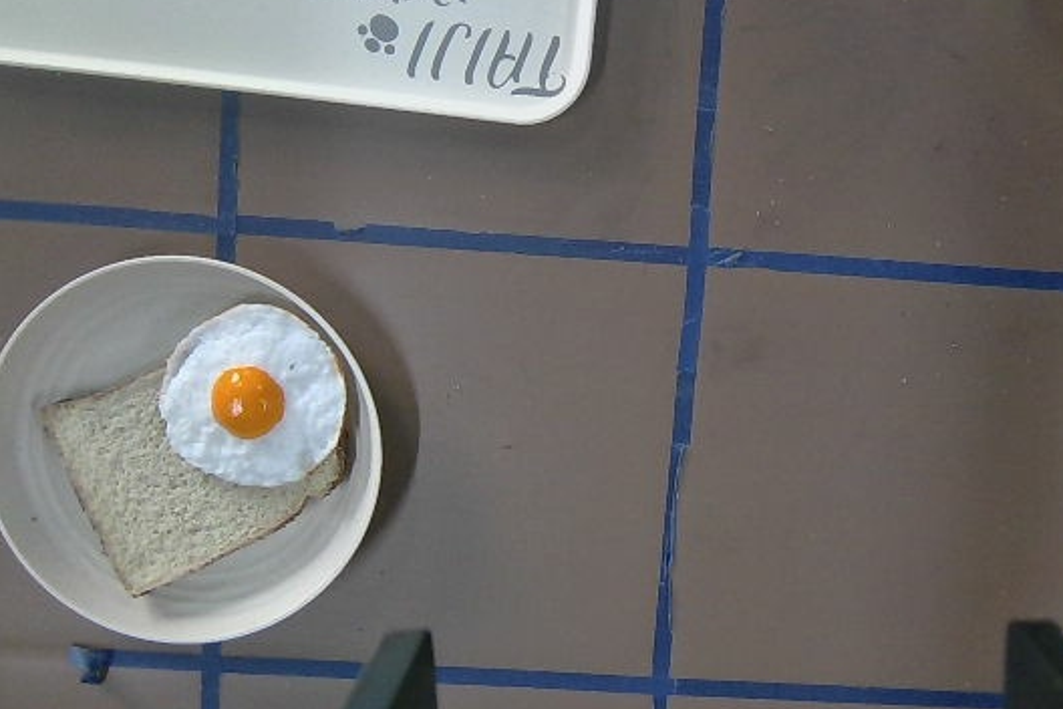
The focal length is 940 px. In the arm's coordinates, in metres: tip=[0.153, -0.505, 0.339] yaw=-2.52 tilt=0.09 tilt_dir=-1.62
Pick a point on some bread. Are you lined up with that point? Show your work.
Bread: pixel (164, 518)
Going straight down, the gripper lands at: (639, 398)
Error right in the picture ≈ -0.240 m
Error up in the picture ≈ -0.052 m
Picture right, in the arm's axes = (cos(yaw), sin(yaw)) = (cos(-2.52), sin(-2.52)) = (-0.813, -0.582)
Picture up, in the arm's axes = (-sin(yaw), cos(yaw)) = (0.582, -0.813)
Move = error right × picture right + error up × picture up = -0.240 × (-0.813, -0.582) + (-0.052) × (0.582, -0.813) = (0.165, 0.182) m
Target = tip + move = (0.153, -0.505) + (0.165, 0.182) = (0.318, -0.323) m
Length of the move = √(0.165² + 0.182²) = 0.246 m
Lined up (within 0.02 m)? 0.246 ≥ 0.02, so no
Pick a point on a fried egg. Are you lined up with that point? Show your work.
Fried egg: pixel (252, 387)
Going straight down, the gripper lands at: (639, 398)
Error right in the picture ≈ -0.187 m
Error up in the picture ≈ 0.015 m
Picture right, in the arm's axes = (cos(yaw), sin(yaw)) = (cos(-2.52), sin(-2.52)) = (-0.813, -0.582)
Picture up, in the arm's axes = (-sin(yaw), cos(yaw)) = (0.582, -0.813)
Move = error right × picture right + error up × picture up = -0.187 × (-0.813, -0.582) + 0.015 × (0.582, -0.813) = (0.161, 0.097) m
Target = tip + move = (0.153, -0.505) + (0.161, 0.097) = (0.314, -0.408) m
Length of the move = √(0.161² + 0.097²) = 0.188 m
Lined up (within 0.02 m)? 0.188 ≥ 0.02, so no
